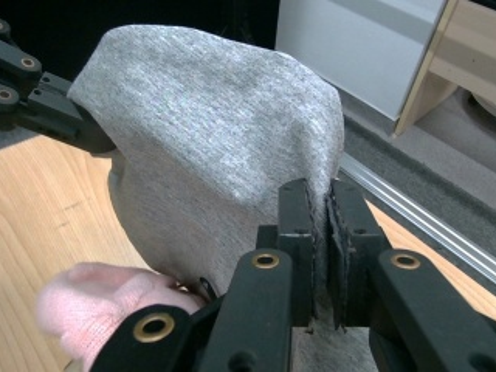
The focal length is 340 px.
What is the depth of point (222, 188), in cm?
12.2
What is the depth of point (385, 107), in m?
1.449
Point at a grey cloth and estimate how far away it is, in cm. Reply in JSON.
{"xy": [219, 115], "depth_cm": 12.7}
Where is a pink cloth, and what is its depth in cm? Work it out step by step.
Pixel: (98, 292)
Opposite edges: (51, 334), (159, 274)
Size in the image = √((159 − 51)² + (334 − 274)²) = 124 px
Physical size ≈ 5.5 cm
Depth = focal length × physical size / size in the image = 340 × 5.5 / 124 = 15.1 cm
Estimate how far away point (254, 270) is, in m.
0.065
